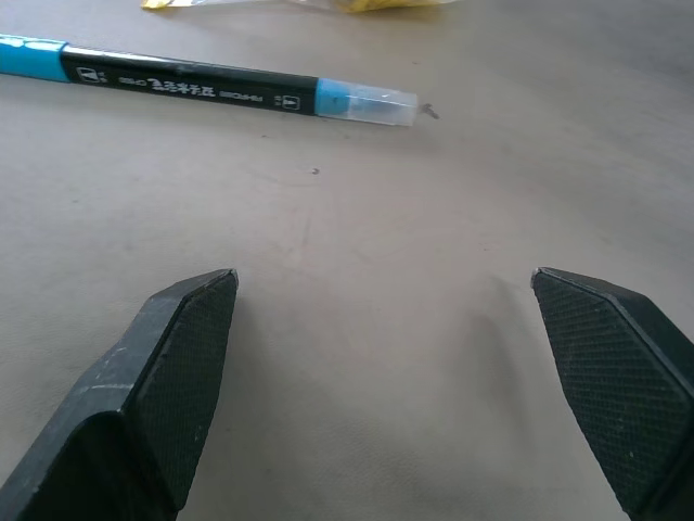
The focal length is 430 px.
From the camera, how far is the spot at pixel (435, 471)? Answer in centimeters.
The camera is 9.0 centimetres from the spot at pixel (435, 471).

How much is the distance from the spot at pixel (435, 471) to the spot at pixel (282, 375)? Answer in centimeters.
Close to 3.9 centimetres.

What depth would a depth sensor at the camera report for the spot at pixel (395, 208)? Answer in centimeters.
It's 12.7 centimetres away.

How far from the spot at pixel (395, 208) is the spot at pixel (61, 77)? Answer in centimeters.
I'd say 11.4 centimetres.

